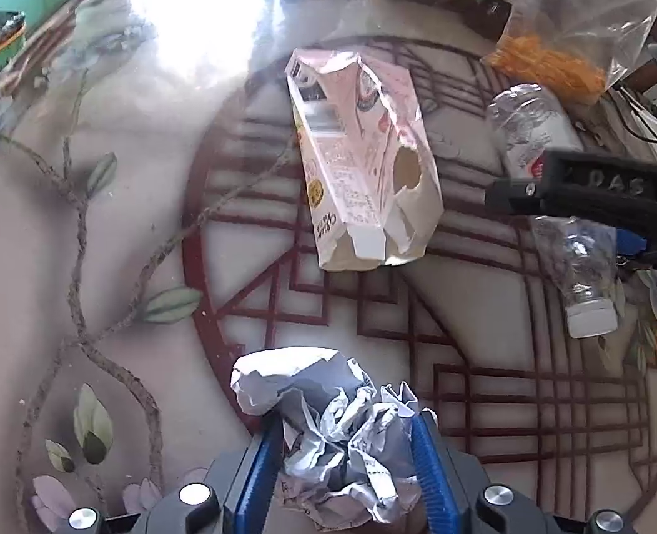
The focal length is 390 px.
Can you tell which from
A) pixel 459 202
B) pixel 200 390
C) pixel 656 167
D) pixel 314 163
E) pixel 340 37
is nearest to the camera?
pixel 656 167

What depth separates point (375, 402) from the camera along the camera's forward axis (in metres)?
0.103

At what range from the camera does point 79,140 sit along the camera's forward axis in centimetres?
19.5

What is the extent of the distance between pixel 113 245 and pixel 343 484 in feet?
0.507

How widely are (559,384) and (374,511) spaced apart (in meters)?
0.159

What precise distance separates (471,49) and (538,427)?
35.7 cm

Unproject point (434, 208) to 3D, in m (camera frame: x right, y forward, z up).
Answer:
(0.042, 0.149, 0.024)

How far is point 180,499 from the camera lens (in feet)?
0.222

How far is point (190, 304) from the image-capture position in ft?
0.542

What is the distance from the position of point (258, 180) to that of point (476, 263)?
12.8 centimetres

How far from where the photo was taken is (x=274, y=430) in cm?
9.5

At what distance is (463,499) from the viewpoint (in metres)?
0.069

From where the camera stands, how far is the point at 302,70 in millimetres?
230

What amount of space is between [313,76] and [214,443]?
0.703 ft

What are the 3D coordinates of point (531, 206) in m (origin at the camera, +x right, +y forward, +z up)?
(0.095, 0.163, 0.032)

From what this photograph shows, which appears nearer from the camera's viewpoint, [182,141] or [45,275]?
[45,275]

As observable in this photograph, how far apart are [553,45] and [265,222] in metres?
0.352

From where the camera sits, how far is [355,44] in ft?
0.939

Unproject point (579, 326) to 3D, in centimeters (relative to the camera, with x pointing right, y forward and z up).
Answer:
(14.8, 18.9, -3.0)

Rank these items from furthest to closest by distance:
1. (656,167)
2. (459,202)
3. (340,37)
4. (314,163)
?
1. (340,37)
2. (459,202)
3. (314,163)
4. (656,167)

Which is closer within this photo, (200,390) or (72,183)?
(200,390)

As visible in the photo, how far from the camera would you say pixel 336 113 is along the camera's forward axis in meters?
0.212

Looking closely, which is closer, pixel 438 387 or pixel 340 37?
pixel 438 387
